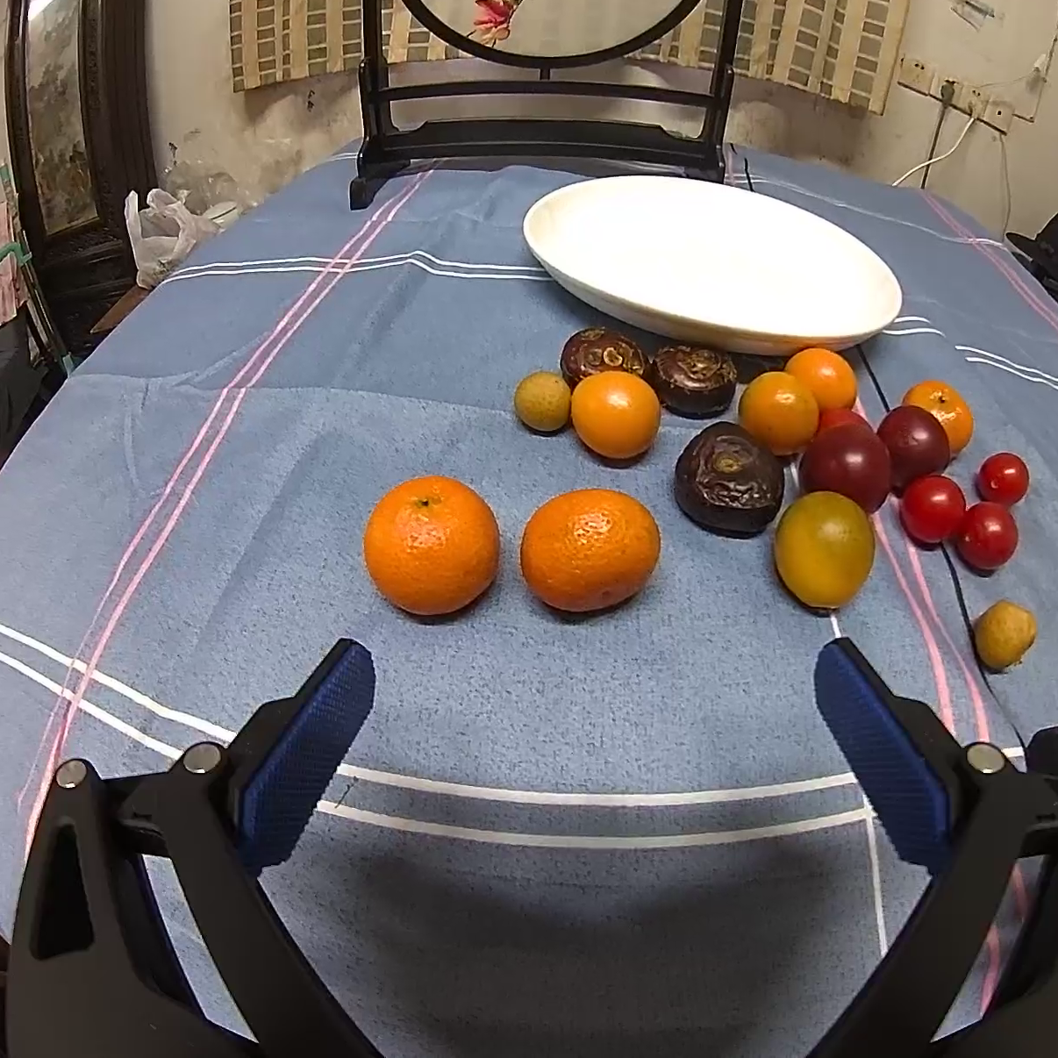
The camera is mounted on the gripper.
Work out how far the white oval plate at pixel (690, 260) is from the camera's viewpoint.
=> Looking through the camera, the white oval plate at pixel (690, 260) is about 0.35 m away.
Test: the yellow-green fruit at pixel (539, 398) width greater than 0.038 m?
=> no
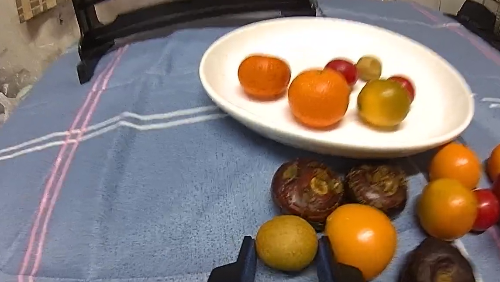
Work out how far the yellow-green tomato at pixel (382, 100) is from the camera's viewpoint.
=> Looking through the camera, the yellow-green tomato at pixel (382, 100) is about 0.18 m away.
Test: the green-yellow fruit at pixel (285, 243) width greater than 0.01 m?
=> yes
